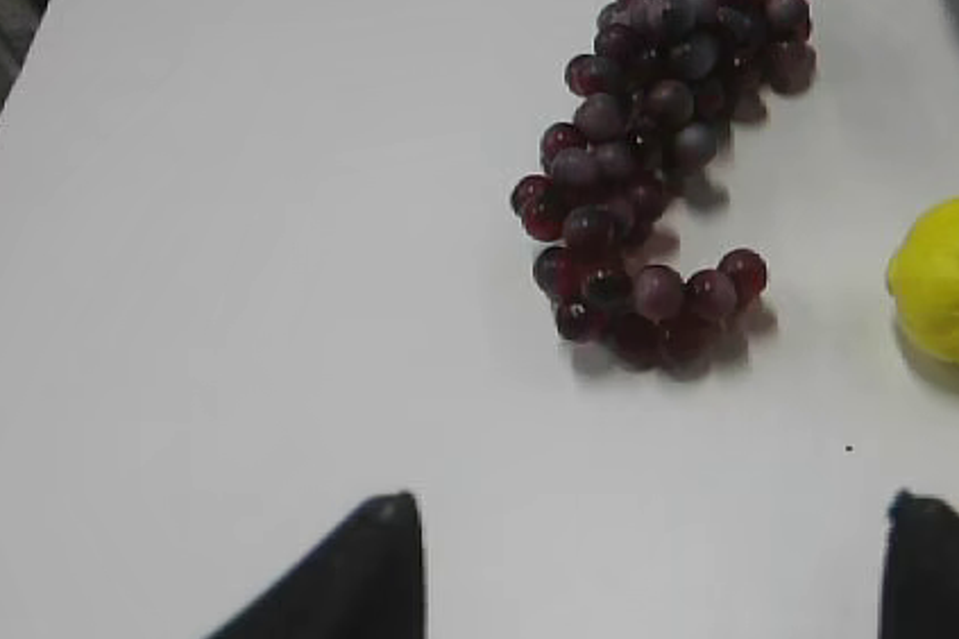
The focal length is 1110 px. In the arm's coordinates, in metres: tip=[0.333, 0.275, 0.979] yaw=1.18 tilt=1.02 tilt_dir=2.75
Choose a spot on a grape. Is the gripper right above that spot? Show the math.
Grape: at (654, 143)
Where the gripper would land: below the picture
Gap right in the picture ≈ 0.005 m
Gap up in the picture ≈ 0.309 m
Picture right, in the arm's axes = (cos(yaw), sin(yaw)) = (cos(1.18), sin(1.18)) = (0.381, 0.925)
Picture up, in the arm's axes = (-sin(yaw), cos(yaw)) = (-0.925, 0.381)
Move = gap right · picture right + gap up · picture up = 0.005 · (0.381, 0.925) + 0.309 · (-0.925, 0.381) = (-0.284, 0.122) m
Target = tip + move = (0.333, 0.275) + (-0.284, 0.122) = (0.049, 0.397) m
Length of the move = √((-0.284)² + 0.122²) = 0.309 m
Lined up (within 0.02 m)? 0.309 ≥ 0.02, so no
